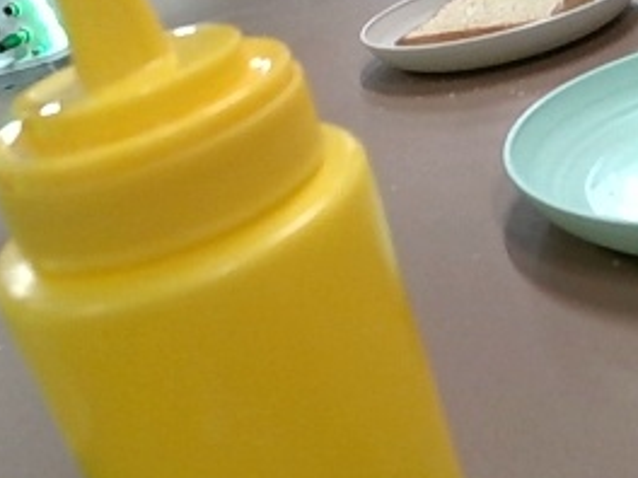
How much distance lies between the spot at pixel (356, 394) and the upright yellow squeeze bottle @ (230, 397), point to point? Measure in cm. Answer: 1.5
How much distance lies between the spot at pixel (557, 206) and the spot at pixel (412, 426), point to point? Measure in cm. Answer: 22.1
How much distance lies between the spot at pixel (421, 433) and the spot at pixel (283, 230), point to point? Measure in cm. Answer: 3.6
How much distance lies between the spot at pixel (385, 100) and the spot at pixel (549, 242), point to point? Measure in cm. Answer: 25.2
